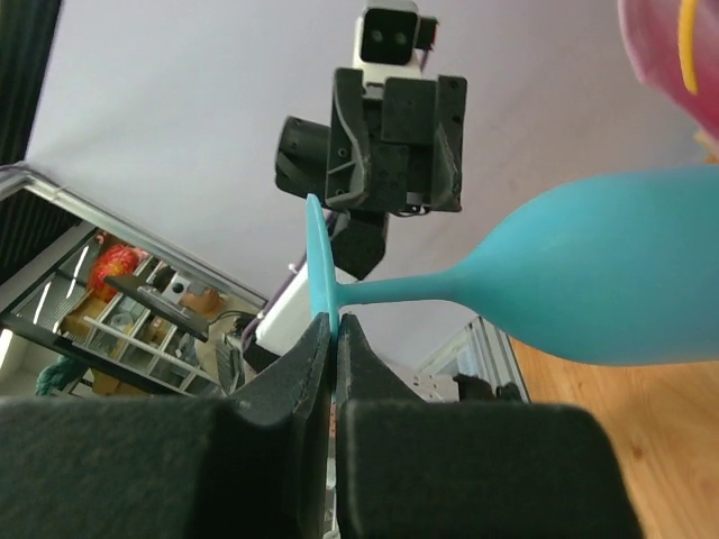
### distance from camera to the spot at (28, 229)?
381.8cm

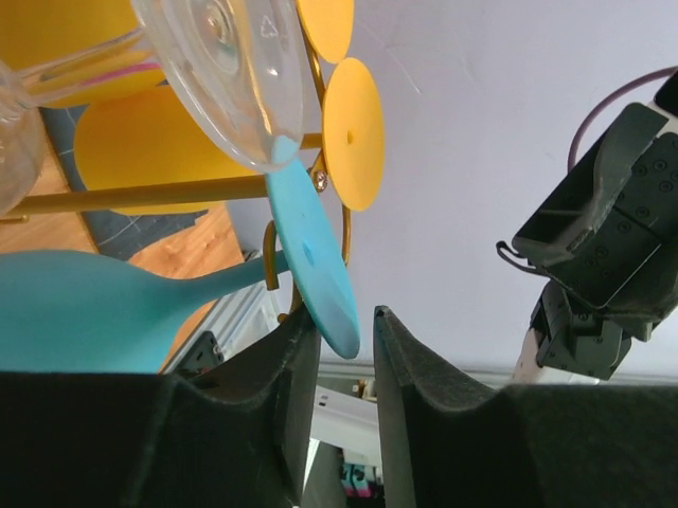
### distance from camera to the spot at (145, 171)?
22.6cm

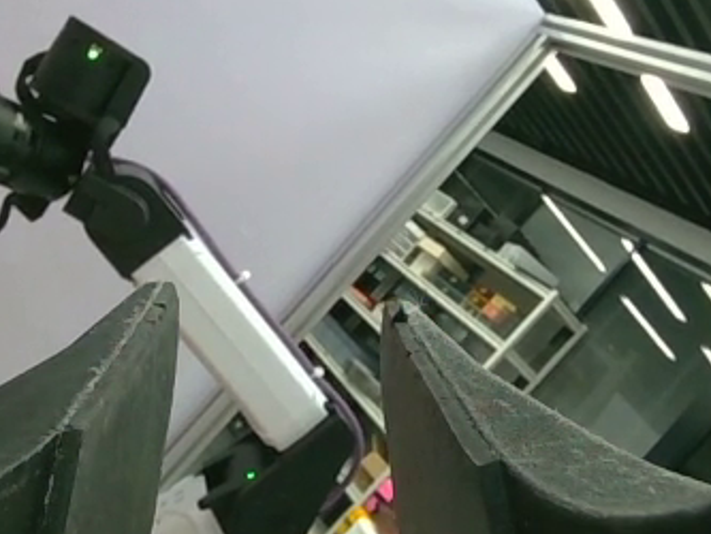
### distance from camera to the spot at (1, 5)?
72.4cm

